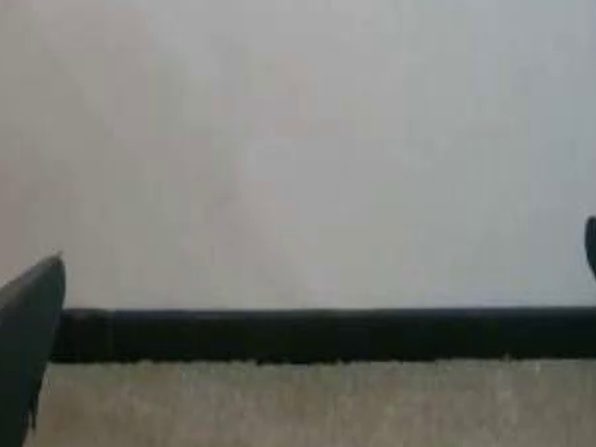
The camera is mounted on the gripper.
Q1. How much distance separates the camera from point (1, 413)? I need it in centimetres. Tell me briefly.
A1. Seen from the camera, point (1, 413) lies at a depth of 10.2 centimeters.

Q2. Compare point (220, 220) with point (15, 381): which one is closer to the camera? Tell me briefly.
A2. Between point (220, 220) and point (15, 381), the one more in the foreground is point (15, 381).

Q3. Point (157, 75) — depth? I need it in centimetres. Tell me briefly.
A3. From where the picture was taken, point (157, 75) is about 64.0 centimeters away.

Q4. Tell me the distance from the viewpoint to point (576, 439). I need it in centimetres. Tell me briefly.
A4. From the viewpoint of this photo, point (576, 439) is 67.5 centimeters away.

